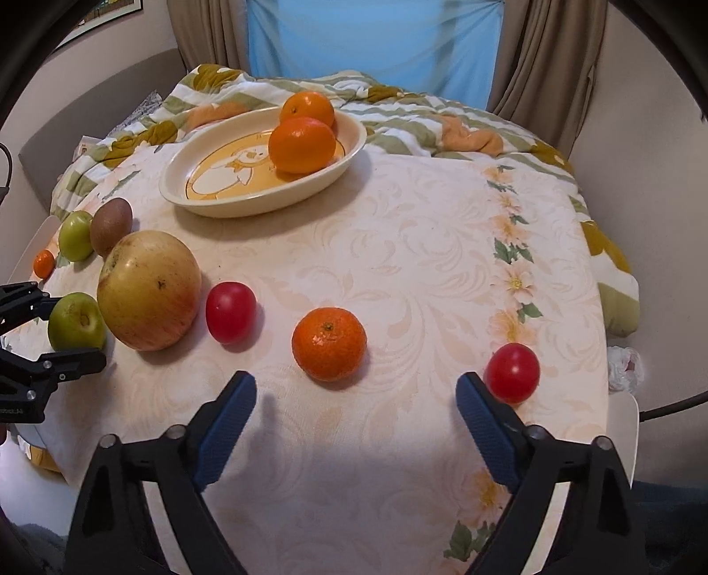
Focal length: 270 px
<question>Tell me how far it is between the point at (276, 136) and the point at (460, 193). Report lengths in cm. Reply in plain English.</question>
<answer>17.1cm</answer>
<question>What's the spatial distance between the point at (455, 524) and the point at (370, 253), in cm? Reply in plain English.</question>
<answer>Around 17.4cm.</answer>
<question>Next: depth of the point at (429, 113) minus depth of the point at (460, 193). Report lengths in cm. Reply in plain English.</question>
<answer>About 48.9cm further away.</answer>
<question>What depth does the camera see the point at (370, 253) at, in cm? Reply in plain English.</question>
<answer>The point at (370, 253) sits about 18.1cm away.</answer>
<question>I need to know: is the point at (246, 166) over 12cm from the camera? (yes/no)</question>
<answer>Yes.</answer>
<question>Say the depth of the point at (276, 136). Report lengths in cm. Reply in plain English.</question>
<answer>I'd estimate 19.1cm.</answer>
